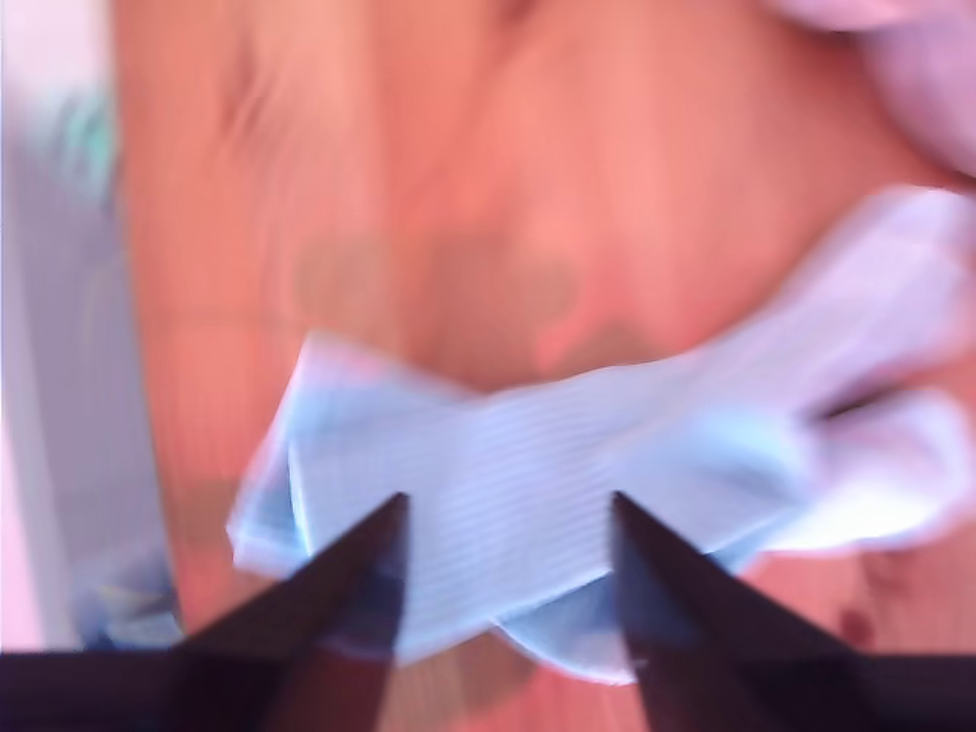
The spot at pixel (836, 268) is 3.0cm above the work surface.
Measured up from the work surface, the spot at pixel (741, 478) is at 4.6cm.
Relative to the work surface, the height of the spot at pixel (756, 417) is 5.0cm.
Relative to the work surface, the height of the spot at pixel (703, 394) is 3.2cm.
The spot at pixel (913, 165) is 0.0cm above the work surface.
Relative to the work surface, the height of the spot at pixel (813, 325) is 3.9cm.
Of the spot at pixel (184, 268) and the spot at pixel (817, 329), the spot at pixel (817, 329) is higher.
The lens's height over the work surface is 23.5cm.
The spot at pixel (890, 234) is 3.0cm above the work surface.
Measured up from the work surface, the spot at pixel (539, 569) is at 3.0cm.
